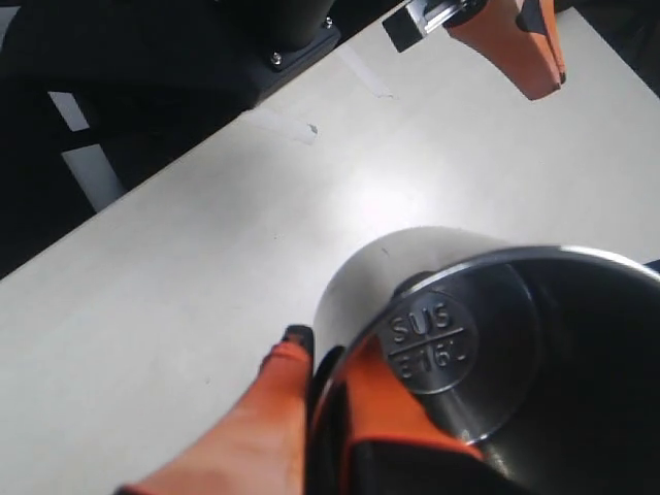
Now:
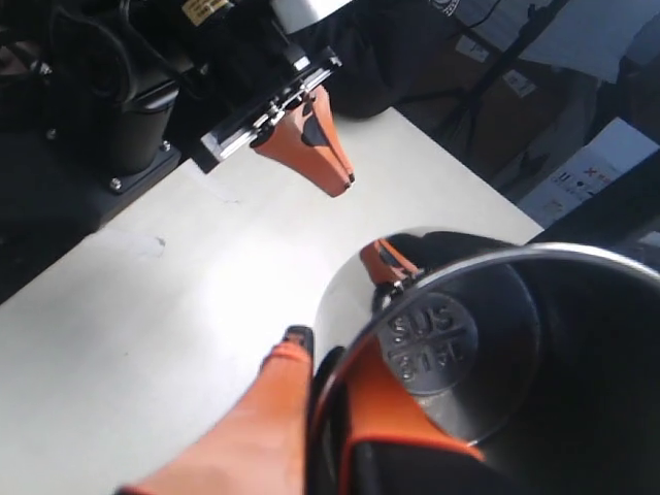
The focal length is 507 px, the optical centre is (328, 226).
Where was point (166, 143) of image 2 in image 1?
[328, 20]
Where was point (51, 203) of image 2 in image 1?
[212, 72]
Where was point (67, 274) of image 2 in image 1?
[223, 149]
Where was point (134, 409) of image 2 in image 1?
[278, 295]
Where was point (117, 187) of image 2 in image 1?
[277, 63]
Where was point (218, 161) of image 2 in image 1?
[421, 36]
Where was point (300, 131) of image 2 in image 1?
[518, 10]
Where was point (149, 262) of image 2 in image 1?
[299, 149]
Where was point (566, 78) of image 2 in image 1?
out of view
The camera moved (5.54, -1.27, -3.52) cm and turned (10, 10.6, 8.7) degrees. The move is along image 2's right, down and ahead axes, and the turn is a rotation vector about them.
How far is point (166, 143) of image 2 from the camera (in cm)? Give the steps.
Same point in image 1: (328, 20)
Lens distortion: small
Corrected for the turn = (328, 20) rotated by (-10, -10.6, -8.7) degrees = (212, 123)
Disparity in x = 212 - 166 = 46 px
Pixels from centre = 212 - 328 = -116 px
Depth = (focal length * move right - pixels from centre * move ahead) / disparity = (507 * 5.54 - (-116) * (-3.52)) / 46 = (2808.78 - 408.32) / 46 = 2400.46 / 46 = 52.2 cm
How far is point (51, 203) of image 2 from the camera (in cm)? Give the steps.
Same point in image 1: (212, 72)
Lens distortion: small
Corrected for the turn = (212, 72) rotated by (-10, -10.6, -8.7) degrees = (97, 185)
Disparity in x = 97 - 51 = 46 px
Pixels from centre = 97 - 328 = -231 px
Depth = (focal length * move right - pixels from centre * move ahead) / disparity = (507 * 5.54 - (-231) * (-3.52)) / 46 = (2808.78 - 813.12) / 46 = 1995.66 / 46 = 43.4 cm
